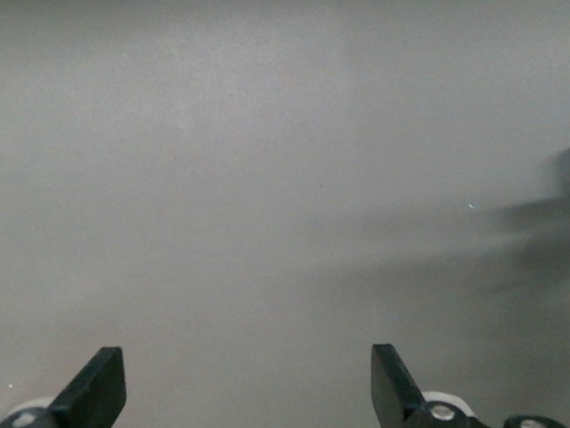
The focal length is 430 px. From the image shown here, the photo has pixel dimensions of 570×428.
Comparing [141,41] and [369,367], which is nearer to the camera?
[141,41]

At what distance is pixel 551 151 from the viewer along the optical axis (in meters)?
0.522

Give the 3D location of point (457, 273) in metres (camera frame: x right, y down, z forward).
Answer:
(0.225, 0.077, 0.557)

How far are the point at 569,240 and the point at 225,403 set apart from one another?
51.3cm

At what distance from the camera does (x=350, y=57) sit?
51.6cm

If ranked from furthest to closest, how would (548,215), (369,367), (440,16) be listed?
(369,367), (548,215), (440,16)

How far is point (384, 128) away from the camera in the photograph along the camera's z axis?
0.529 m

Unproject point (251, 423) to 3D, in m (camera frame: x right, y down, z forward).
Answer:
(-0.050, 0.306, 0.618)

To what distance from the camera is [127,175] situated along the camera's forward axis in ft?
1.841

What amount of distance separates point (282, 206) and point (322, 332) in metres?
0.183

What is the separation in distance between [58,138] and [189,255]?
9.26 inches

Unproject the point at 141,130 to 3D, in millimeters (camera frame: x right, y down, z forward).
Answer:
(-188, -109, 549)

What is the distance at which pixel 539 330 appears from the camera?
1.848ft

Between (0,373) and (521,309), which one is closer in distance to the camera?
(521,309)

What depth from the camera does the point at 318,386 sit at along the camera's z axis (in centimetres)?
59.9

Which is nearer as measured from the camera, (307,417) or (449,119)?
(449,119)

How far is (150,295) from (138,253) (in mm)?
62

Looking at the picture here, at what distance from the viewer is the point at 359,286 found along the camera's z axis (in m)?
0.568

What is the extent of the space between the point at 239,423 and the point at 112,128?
454mm

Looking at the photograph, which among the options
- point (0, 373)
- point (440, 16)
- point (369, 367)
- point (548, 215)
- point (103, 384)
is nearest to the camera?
point (103, 384)

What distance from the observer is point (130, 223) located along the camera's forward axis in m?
0.573

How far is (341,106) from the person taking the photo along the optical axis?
1.731ft

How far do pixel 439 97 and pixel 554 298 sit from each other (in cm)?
30.1
